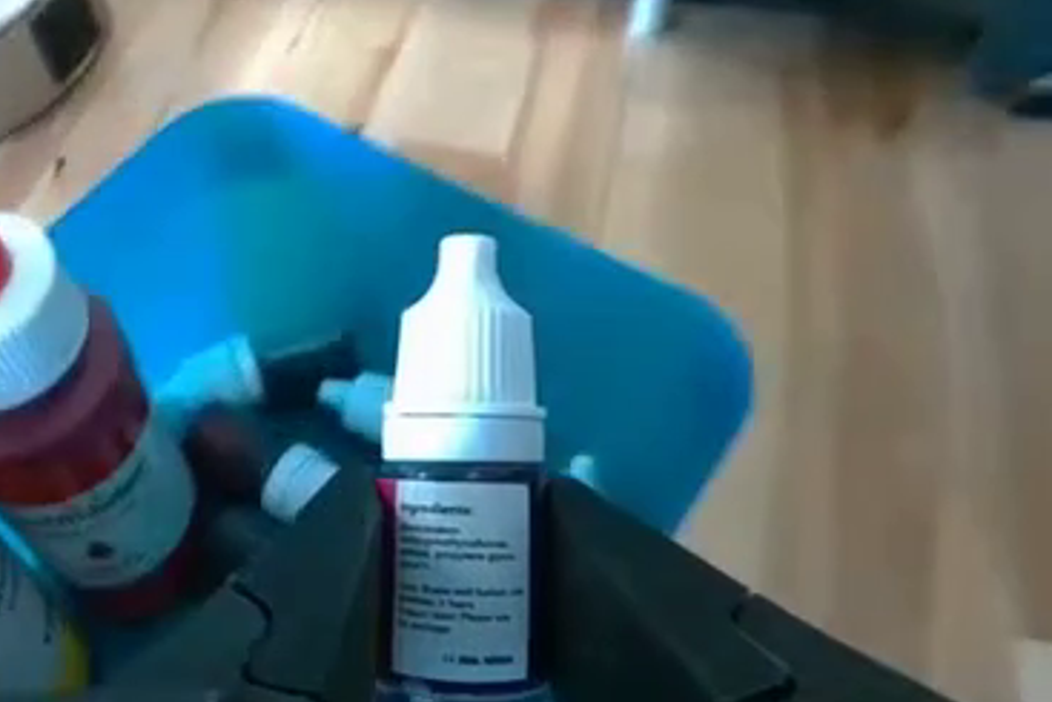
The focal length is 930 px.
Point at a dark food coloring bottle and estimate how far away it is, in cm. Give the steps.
Pixel: (465, 419)
Edge pixels: (464, 236), (464, 697)
Size in the image = 697 - 236 = 461 px
Physical size ≈ 4.9 cm
Depth = focal length × physical size / size in the image = 930 × 4.9 / 461 = 9.9 cm
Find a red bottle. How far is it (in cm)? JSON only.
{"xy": [1, 339], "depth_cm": 13.7}
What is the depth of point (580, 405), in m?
0.18
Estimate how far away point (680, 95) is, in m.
0.30
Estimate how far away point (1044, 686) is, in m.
0.19
